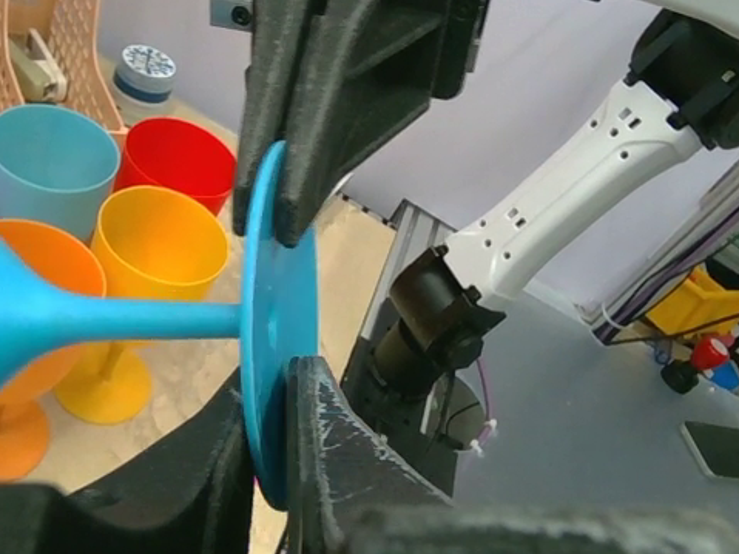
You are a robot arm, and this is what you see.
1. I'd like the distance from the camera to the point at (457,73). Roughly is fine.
The depth is 7 in.
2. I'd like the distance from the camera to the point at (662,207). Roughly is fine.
The depth is 31 in.
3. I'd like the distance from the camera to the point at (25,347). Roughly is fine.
The depth is 5 in.
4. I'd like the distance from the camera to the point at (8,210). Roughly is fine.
The depth is 15 in.
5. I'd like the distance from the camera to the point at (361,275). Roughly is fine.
The depth is 29 in.
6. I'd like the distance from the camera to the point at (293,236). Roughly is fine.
The depth is 5 in.
